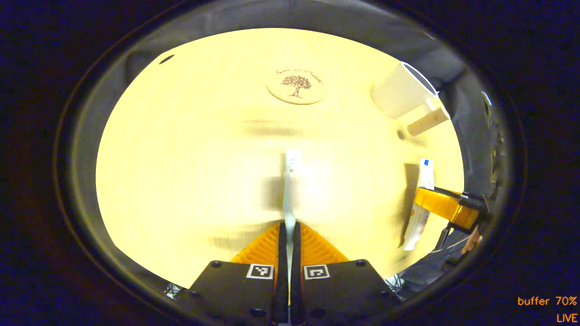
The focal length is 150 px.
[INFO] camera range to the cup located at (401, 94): 13.7cm
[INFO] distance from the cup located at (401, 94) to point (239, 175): 25.2cm
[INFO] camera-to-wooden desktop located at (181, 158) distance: 14.5cm
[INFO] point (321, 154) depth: 16.5cm
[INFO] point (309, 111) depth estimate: 17.2cm
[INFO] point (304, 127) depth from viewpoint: 16.7cm
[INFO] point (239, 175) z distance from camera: 15.1cm
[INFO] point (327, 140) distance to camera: 16.8cm
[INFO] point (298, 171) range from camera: 15.9cm
